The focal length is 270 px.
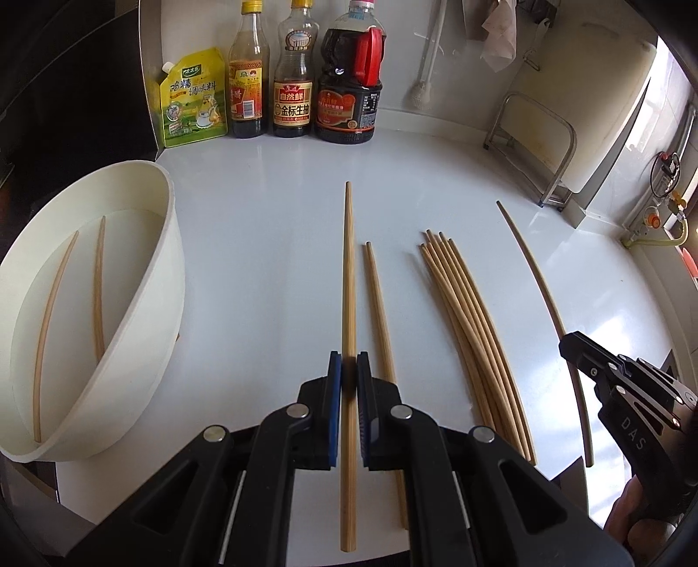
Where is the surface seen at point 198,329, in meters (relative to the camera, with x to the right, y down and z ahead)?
(-0.116, 0.028, 0.182)

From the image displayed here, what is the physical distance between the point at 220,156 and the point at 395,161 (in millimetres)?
267

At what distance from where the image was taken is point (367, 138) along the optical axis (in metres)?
0.39

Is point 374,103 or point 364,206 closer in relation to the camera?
point 364,206

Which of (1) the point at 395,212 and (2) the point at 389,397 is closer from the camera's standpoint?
(2) the point at 389,397

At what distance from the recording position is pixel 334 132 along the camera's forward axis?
0.36m

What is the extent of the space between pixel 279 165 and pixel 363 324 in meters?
0.25

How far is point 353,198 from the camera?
29.4 cm

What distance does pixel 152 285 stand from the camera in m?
0.11

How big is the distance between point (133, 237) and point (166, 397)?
6.24 inches

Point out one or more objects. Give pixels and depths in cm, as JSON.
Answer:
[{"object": "single chopstick", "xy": [381, 314], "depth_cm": 20.8}, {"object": "white counter", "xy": [271, 261], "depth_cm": 22.8}, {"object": "white tub", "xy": [144, 305], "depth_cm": 10.8}]

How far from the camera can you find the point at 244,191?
28.3 cm

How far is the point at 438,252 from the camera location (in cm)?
25.4

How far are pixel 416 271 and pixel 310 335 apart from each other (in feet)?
0.38

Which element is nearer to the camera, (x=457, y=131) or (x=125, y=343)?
(x=125, y=343)

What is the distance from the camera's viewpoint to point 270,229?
0.821 ft

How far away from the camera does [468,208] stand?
320mm

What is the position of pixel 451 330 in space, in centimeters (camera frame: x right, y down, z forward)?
(8.6, 3.1, 21.0)
